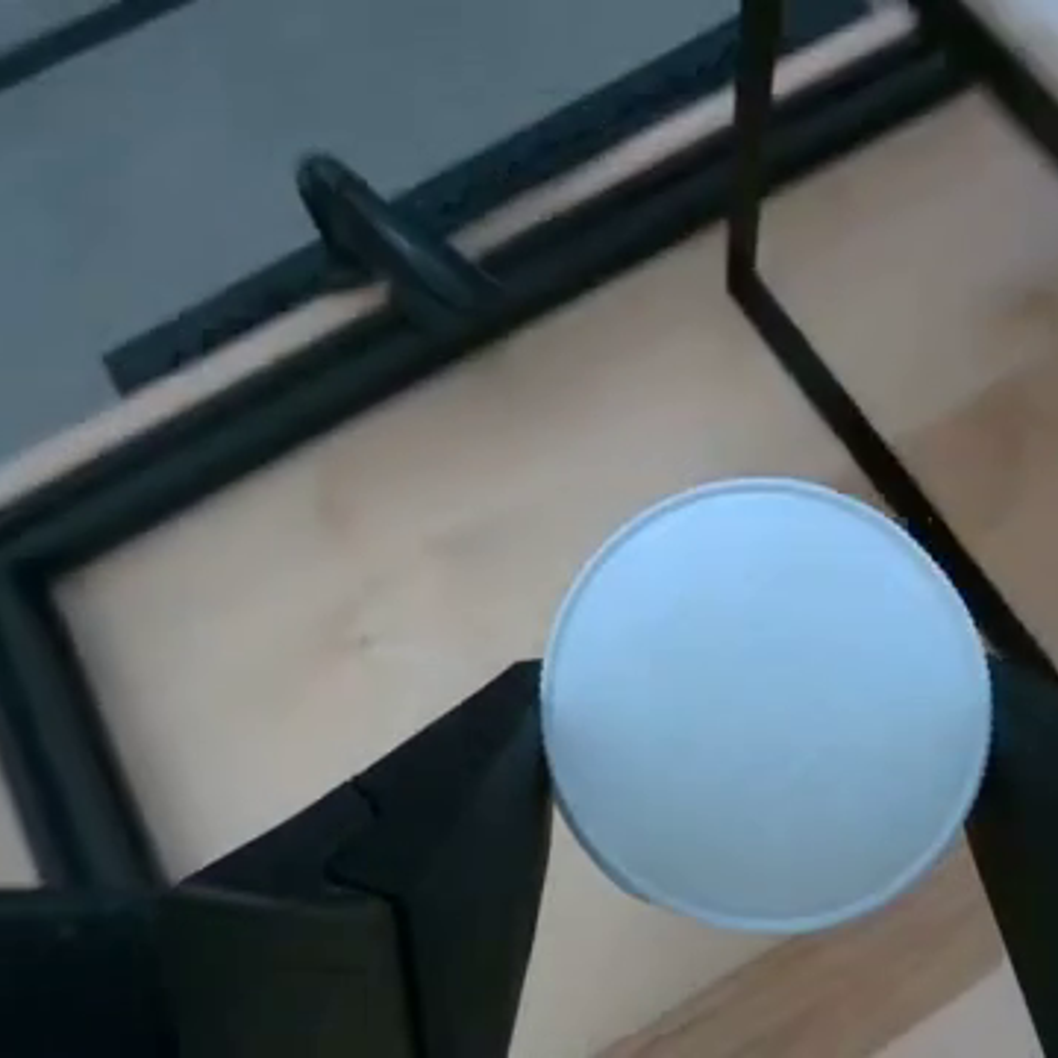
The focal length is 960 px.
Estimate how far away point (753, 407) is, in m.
0.295
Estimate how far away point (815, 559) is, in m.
0.099
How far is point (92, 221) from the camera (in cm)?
134.1
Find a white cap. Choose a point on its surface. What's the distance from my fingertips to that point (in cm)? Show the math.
Where the fingertips would meet: pixel (747, 704), depth ≈ 11.0 cm
White cap: pixel (762, 692), depth ≈ 9.5 cm
Ahead = object depth - fingertip depth = 9.5 - 11.0 = -1.5 cm
Right of the fingertips ≈ 0.0 cm
Down from the fingertips ≈ -0.4 cm
Distance = sqrt(ahead^2 + right^2 + down^2) = sqrt((-1.5)^2 + 0.0^2 + (-0.4)^2) = 1.6 cm
